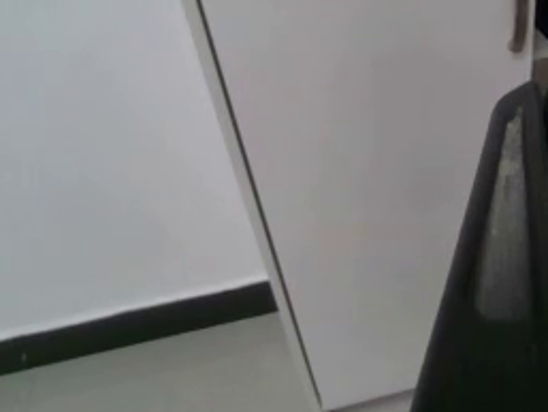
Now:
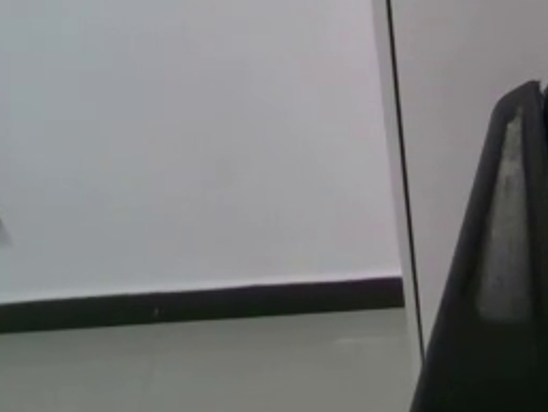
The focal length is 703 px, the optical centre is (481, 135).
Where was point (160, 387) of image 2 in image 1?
out of view
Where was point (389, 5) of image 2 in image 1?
out of view
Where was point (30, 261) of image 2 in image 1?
out of view
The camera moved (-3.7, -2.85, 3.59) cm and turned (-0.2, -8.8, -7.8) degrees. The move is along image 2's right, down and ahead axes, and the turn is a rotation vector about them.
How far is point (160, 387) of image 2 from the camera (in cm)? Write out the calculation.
In image 1: out of view, so can't triangulate
Depth by eye ≈ 90.1 cm
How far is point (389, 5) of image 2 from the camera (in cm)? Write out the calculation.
In image 1: out of view, so can't triangulate
Depth by eye ≈ 38.2 cm
